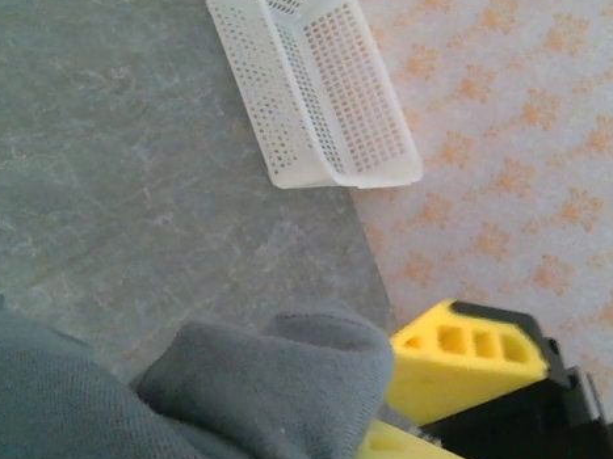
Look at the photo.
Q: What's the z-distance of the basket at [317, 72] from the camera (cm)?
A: approx. 81cm
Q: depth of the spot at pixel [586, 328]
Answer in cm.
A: approx. 65cm
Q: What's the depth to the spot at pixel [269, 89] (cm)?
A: approx. 60cm
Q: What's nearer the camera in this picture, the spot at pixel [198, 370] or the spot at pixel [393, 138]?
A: the spot at pixel [198, 370]
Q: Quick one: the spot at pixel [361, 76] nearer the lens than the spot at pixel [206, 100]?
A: no
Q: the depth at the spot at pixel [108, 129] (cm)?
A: approx. 49cm
